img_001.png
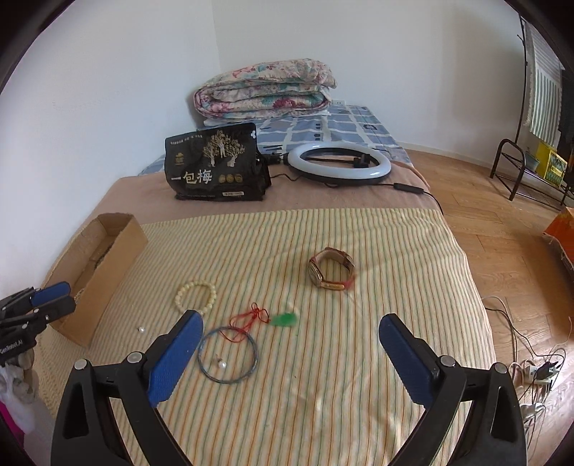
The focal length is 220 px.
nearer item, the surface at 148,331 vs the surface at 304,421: surface at 304,421
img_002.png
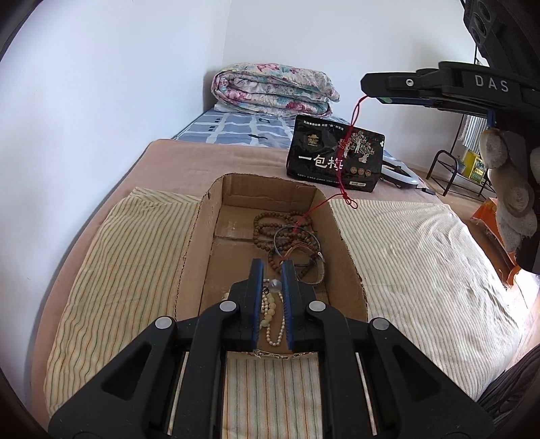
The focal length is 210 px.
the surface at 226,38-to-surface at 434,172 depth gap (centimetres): 68.6
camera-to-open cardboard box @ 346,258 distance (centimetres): 22.9
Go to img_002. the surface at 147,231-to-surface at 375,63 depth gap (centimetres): 98.2
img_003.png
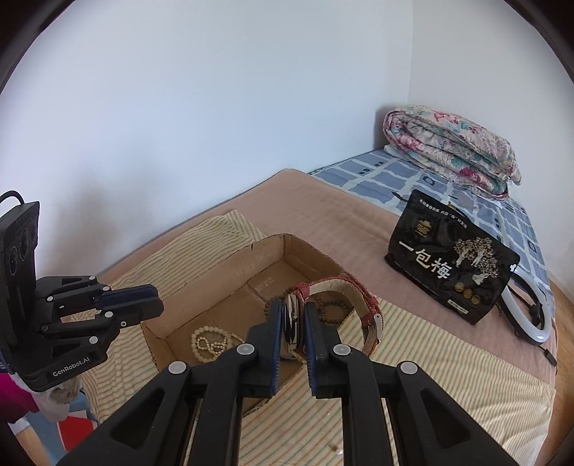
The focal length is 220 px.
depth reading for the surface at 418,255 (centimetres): 34.0
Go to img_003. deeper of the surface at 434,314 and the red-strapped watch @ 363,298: surface at 434,314
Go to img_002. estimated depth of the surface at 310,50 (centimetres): 122.9
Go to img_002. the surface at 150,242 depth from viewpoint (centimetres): 26.1
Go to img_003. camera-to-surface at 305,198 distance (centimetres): 55.2
